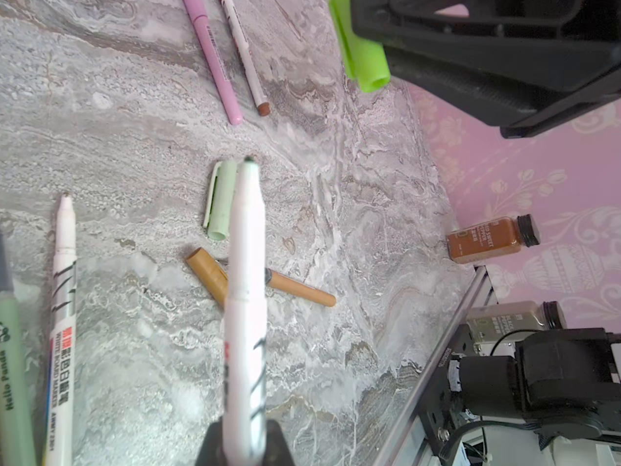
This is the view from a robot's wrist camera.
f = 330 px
The spot at (157, 261) appears at a camera distance of 0.181 m.
The distance between the camera and the spot at (219, 390) comes out to 0.192 m.
In the real scene, the spot at (255, 420) and the spot at (77, 33) are separated by 0.224 m, point to point.
Seen from the camera, the spot at (250, 102) lies at a depth of 0.289 m.
